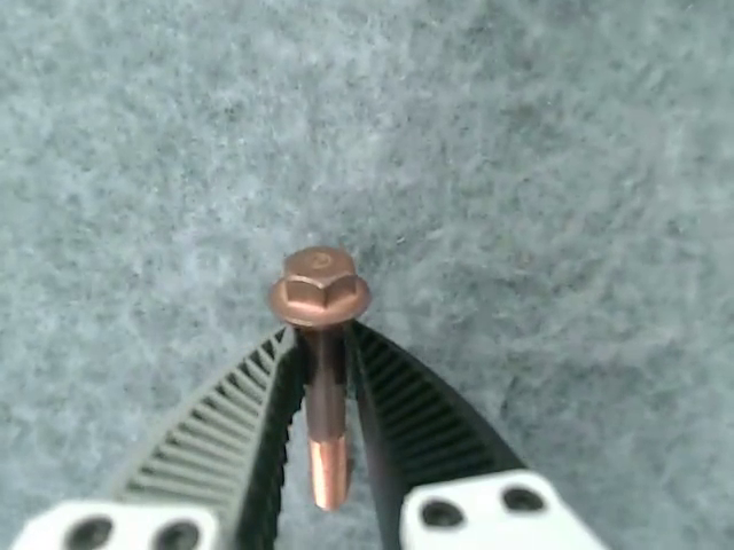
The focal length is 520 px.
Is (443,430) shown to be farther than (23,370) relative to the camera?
No

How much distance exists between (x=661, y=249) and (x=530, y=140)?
4.9 cm

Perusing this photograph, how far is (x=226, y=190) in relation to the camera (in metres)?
0.139

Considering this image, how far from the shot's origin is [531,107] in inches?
5.69

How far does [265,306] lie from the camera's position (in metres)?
0.141

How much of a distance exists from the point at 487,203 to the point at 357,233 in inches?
1.47

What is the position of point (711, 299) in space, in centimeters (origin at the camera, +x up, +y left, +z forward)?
(-0.8, -10.2, 14.9)

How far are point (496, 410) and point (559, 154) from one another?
0.074 m

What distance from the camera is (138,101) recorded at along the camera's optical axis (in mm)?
138

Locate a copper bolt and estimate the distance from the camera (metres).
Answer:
(319, 292), 0.107 metres

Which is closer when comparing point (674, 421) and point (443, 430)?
point (443, 430)

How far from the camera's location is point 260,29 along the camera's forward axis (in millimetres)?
139

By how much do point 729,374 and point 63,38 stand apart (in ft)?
0.678

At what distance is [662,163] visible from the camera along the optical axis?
0.148m

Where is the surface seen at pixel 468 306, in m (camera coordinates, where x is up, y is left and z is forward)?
(-0.009, -0.031, 0.145)

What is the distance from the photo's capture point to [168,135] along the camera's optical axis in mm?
138

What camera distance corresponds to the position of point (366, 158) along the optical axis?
141mm
